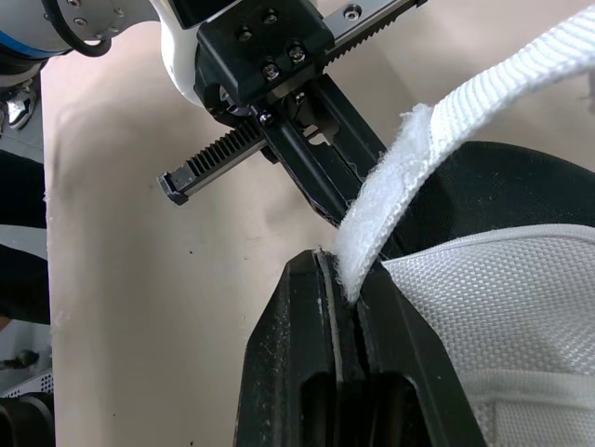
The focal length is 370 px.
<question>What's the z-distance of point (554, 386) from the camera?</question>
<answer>74 millimeters, roughly.</answer>
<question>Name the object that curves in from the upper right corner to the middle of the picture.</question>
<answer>A white fabric strap</answer>
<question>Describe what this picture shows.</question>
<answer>A black robotic gripper holds the fuzzy end of a white strap above a pale tabletop, with a white mesh item at the right and part of another robot arm at the top.</answer>
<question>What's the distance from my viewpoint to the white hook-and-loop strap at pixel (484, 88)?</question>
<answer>Roughly 69 millimeters from the viewpoint.</answer>
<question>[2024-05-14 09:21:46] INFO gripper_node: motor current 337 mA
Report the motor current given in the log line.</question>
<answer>The motor current is 337 mA.</answer>
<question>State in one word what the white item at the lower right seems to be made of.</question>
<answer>Fabric</answer>
